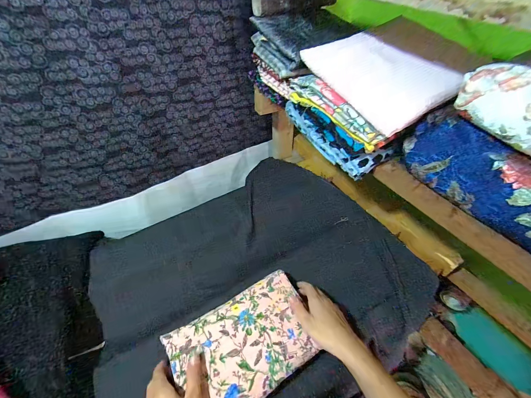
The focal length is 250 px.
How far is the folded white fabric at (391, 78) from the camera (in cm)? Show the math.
Opposite edges: (302, 50), (435, 107)
Real size ≈ 21.9 cm
Apparent size = √((435 − 302)² + (107 − 50)²) = 145 px
Depth = focal length × real size ÷ apparent size = 250 × 21.9 ÷ 145 = 37.8 cm
